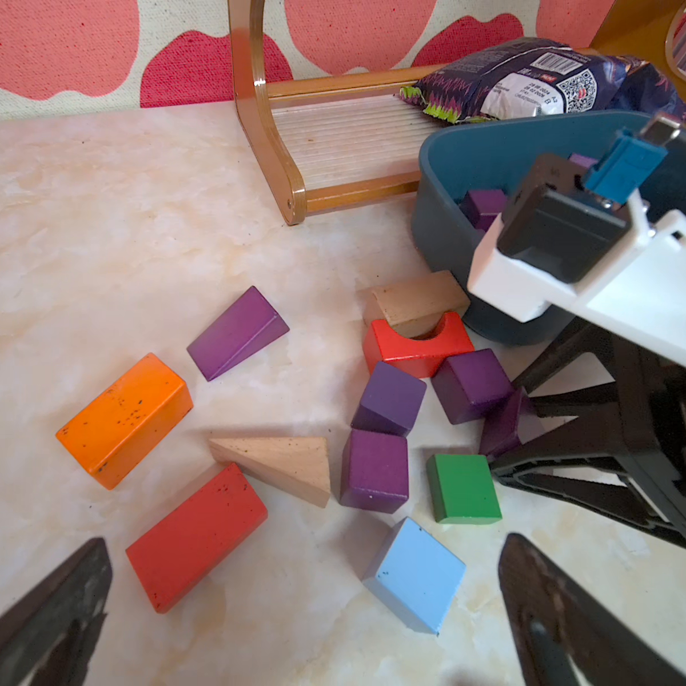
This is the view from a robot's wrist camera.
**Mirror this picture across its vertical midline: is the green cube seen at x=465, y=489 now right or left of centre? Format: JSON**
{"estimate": "left"}

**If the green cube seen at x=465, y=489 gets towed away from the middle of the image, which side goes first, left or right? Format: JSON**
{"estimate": "right"}

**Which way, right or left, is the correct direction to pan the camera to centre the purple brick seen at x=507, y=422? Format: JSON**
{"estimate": "right"}

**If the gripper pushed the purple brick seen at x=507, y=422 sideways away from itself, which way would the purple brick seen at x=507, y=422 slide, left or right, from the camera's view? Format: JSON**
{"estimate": "right"}

